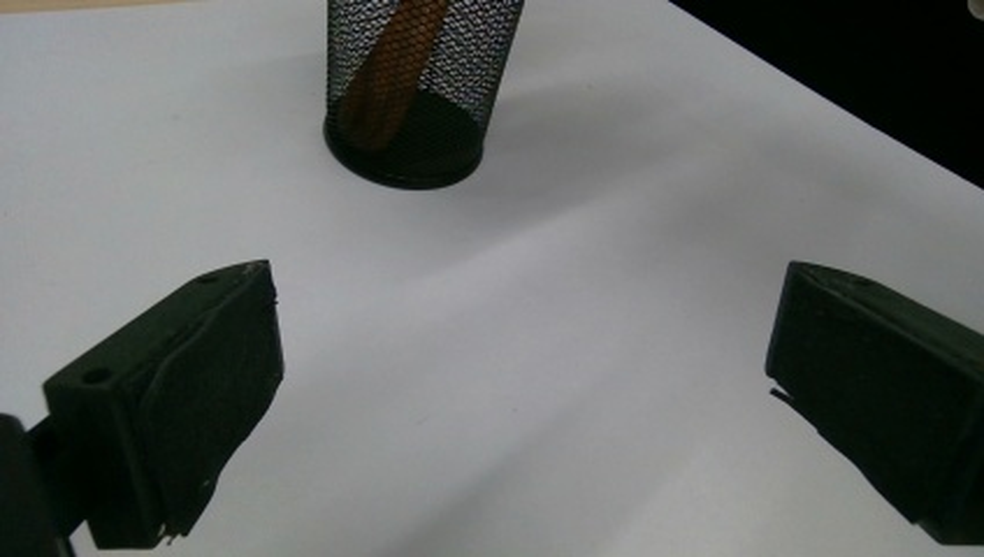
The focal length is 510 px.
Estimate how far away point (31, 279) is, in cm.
17.0
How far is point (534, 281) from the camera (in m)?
0.225
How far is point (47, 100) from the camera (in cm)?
22.4
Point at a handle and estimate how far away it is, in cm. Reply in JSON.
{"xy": [388, 70], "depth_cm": 20.2}
